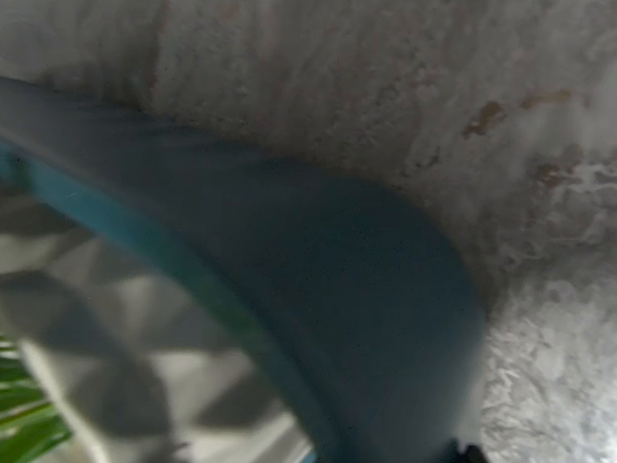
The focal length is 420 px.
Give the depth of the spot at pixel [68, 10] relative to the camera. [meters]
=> 0.211 meters
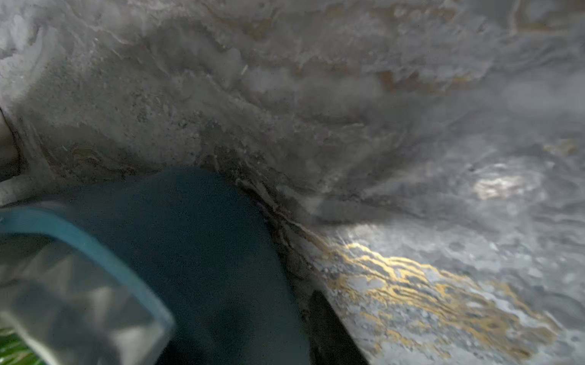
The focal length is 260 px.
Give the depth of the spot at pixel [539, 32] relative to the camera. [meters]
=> 0.077 meters
